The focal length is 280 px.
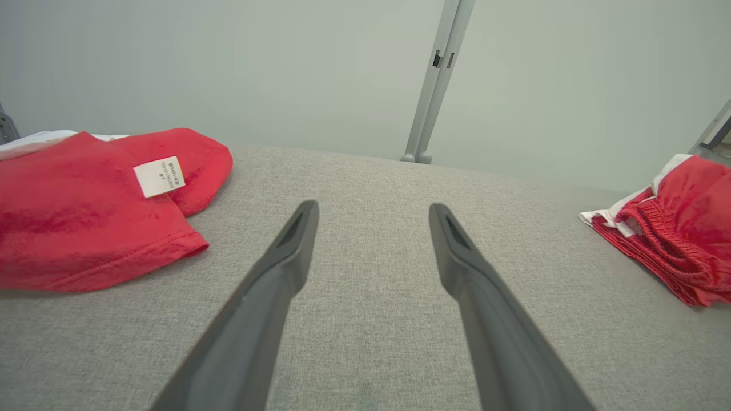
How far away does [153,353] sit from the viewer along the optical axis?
153 mm

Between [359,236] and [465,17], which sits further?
[465,17]

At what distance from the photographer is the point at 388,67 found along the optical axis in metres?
0.616

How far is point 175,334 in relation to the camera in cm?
16.3

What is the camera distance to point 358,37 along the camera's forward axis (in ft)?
1.896

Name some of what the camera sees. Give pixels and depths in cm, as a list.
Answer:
- grey metal post [437,85]: 66.4 cm

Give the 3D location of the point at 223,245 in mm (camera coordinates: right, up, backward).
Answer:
(-111, -40, -220)

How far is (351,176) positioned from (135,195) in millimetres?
214

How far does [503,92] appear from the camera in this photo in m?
0.689

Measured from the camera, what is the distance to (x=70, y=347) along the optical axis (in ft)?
0.480

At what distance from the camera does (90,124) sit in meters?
0.616

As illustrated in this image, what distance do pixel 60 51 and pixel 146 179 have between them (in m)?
0.624

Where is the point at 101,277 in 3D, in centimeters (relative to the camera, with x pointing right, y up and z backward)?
(-16.6, -5.3, -17.1)

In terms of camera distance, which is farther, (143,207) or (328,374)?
(143,207)

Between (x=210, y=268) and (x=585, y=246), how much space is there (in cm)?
37.2

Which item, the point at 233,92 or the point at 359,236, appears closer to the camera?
the point at 359,236

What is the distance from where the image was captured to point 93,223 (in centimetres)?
17.3

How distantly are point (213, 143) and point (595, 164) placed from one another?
105.1 centimetres
